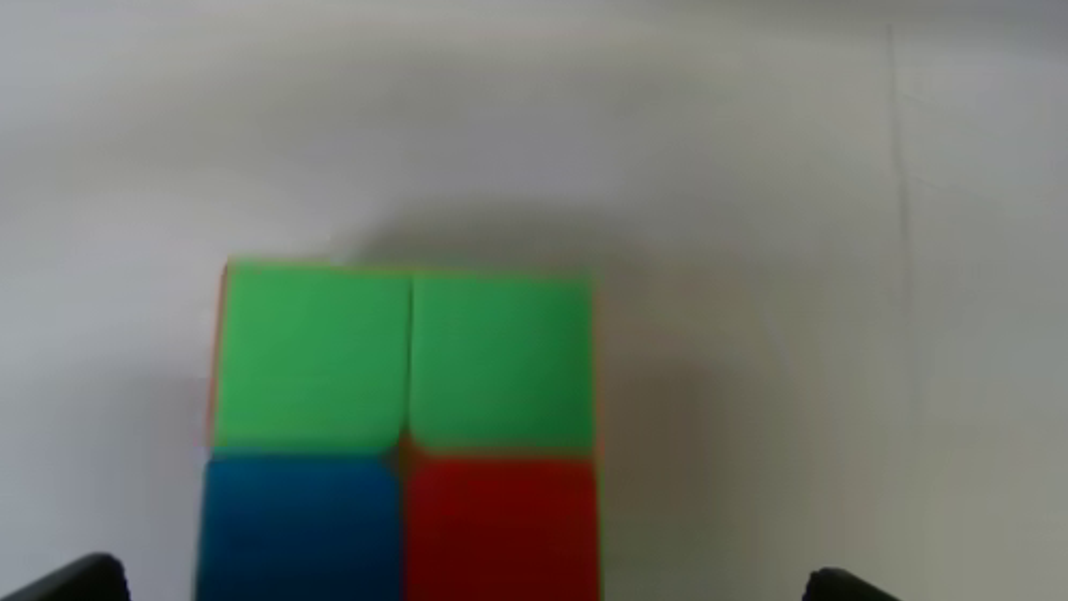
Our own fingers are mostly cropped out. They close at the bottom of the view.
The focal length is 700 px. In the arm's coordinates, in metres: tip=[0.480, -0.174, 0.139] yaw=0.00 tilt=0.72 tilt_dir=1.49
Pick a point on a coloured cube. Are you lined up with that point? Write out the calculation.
Coloured cube: pixel (399, 464)
Where the gripper would land if it went straight down: (466, 574)
Gap right in the picture ≈ -0.010 m
Gap up in the picture ≈ 0.015 m
Picture right, in the arm's axes = (cos(yaw), sin(yaw)) = (cos(0.00), sin(0.00)) = (1.000, 0.000)
Picture up, in the arm's axes = (-sin(yaw), cos(yaw)) = (0.000, 1.000)
Move = gap right * picture right + gap up * picture up = -0.010 * (1.000, 0.000) + 0.015 * (0.000, 1.000) = (-0.010, 0.015) m
Goal = tip + move = (0.480, -0.174) + (-0.010, 0.015) = (0.470, -0.159) m
Length of the move = sqrt((-0.010)^2 + 0.015^2) = 0.018 m
Lined up (within 0.02 m)? 0.018 < 0.02, so yes
